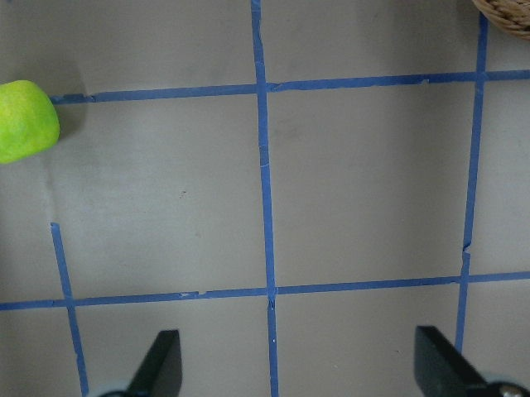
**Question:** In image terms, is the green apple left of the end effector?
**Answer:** yep

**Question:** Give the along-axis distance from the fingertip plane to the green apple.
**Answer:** 0.21m

